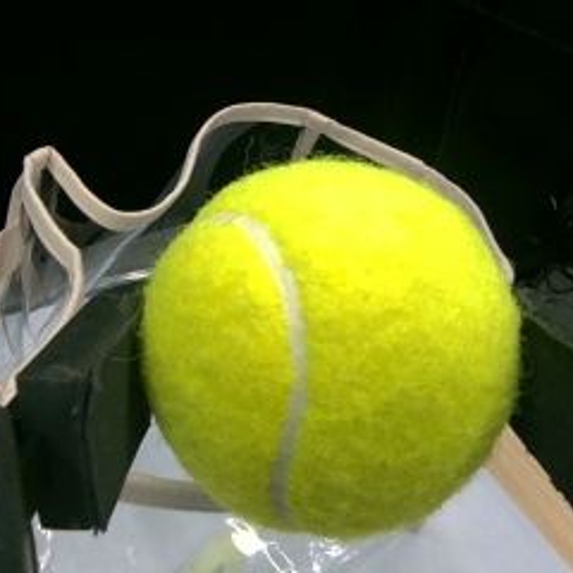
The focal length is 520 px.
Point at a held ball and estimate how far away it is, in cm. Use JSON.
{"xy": [328, 347], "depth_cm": 5.6}
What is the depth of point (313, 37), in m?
1.165
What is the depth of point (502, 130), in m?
1.349
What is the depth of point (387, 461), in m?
0.059
